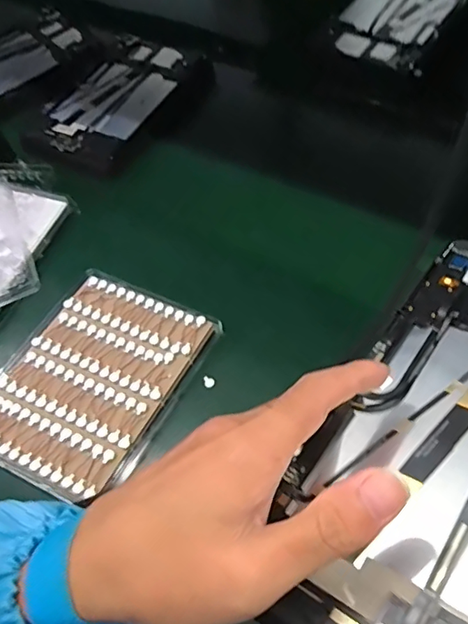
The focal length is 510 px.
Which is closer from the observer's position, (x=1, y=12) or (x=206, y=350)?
(x=206, y=350)

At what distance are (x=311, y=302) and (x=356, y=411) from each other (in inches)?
13.76

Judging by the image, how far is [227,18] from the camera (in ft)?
5.24

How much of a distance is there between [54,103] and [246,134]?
0.859 feet

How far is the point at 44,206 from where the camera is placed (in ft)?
2.16

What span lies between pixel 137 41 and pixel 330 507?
0.84 m

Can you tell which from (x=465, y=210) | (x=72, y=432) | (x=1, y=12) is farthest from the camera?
(x=1, y=12)

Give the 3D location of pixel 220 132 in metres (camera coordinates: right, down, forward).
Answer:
(-0.014, -0.252, 0.793)

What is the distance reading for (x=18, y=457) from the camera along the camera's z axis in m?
0.47

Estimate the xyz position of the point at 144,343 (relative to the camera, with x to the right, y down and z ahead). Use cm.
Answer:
(-8.5, 3.5, 51.8)

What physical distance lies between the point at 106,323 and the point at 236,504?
1.279ft

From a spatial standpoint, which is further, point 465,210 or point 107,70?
point 107,70

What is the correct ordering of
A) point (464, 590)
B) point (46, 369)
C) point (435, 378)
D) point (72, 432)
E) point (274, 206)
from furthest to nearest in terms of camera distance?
1. point (274, 206)
2. point (46, 369)
3. point (72, 432)
4. point (435, 378)
5. point (464, 590)

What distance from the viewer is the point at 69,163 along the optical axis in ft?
2.31

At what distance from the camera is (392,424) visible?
244mm

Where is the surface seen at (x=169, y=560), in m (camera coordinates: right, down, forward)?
(-0.022, 0.087, 0.171)

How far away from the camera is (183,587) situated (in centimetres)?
16.5

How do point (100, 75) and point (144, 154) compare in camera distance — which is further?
point (100, 75)

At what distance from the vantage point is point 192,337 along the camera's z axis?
511 mm

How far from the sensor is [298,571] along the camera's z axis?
16.4 cm

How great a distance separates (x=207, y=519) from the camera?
0.577 ft

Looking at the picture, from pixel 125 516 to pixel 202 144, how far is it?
67.1cm

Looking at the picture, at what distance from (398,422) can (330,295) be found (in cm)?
37.2
